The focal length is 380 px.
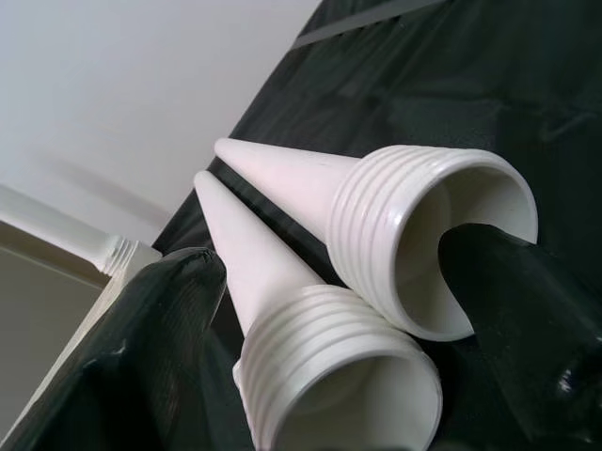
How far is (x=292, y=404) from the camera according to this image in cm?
8.8

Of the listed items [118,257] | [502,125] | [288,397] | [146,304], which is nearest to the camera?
[146,304]

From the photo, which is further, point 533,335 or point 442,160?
point 442,160

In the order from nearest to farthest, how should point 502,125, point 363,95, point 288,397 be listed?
point 288,397 < point 502,125 < point 363,95

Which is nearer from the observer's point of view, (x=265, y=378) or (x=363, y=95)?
(x=265, y=378)

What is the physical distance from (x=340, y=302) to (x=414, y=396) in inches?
1.35

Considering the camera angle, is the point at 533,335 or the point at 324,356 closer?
the point at 533,335

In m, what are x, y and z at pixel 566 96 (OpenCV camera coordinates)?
(0.109, -0.051, 0.157)

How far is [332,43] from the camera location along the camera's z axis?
0.51 meters

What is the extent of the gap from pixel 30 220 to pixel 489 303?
0.63 meters

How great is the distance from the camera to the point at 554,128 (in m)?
0.15

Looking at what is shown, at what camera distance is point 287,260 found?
0.18 metres

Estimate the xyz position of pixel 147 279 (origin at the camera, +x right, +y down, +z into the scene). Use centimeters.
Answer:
(-2.9, 1.1, 7.1)

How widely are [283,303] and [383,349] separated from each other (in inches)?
1.43

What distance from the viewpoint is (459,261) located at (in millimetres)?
90

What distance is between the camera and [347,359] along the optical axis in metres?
0.09

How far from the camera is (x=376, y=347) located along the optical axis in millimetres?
95

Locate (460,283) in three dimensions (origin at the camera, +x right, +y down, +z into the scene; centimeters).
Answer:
(3.7, 1.5, 9.0)

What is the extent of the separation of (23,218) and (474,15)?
596 mm

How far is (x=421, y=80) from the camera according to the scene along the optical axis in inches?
10.33

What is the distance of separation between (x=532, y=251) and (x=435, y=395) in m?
0.05

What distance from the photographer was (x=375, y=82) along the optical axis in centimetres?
32.0

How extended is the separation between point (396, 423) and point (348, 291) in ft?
0.13
